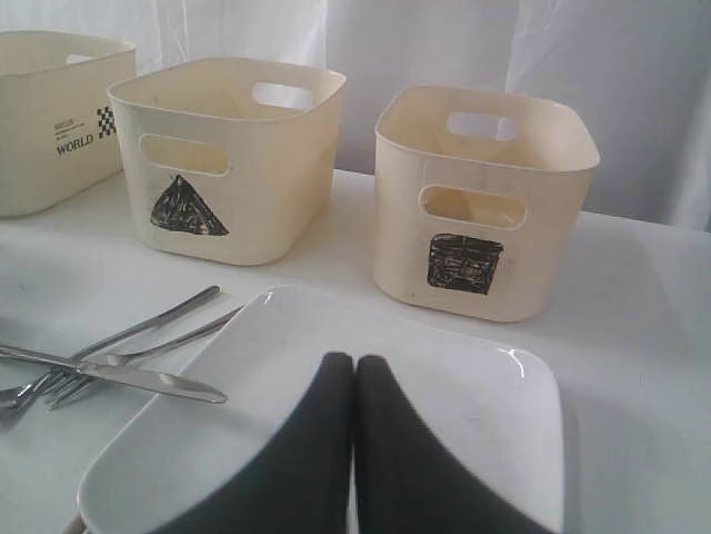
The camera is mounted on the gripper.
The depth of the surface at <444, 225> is 406 mm.
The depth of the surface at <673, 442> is 352 mm.
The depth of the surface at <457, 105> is 571 mm.
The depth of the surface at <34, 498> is 291 mm.
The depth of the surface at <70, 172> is 601 mm.
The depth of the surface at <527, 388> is 367 mm.
